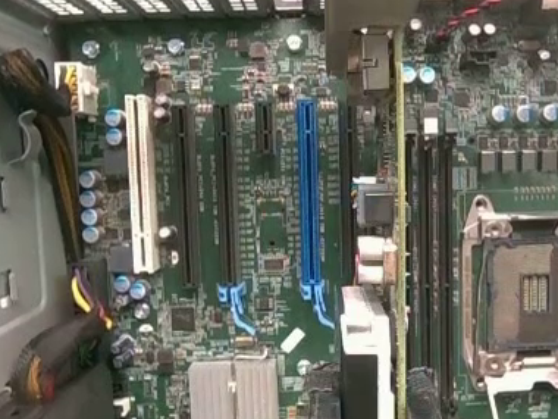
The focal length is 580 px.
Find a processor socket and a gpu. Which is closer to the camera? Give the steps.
Processor socket: pixel (535, 281), depth ≈ 30.1 cm
Gpu: pixel (370, 384), depth ≈ 12.3 cm
Depths: 12.3 < 30.1
Answer: gpu
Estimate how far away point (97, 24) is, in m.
0.284
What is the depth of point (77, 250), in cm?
28.6
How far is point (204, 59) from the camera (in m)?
0.288
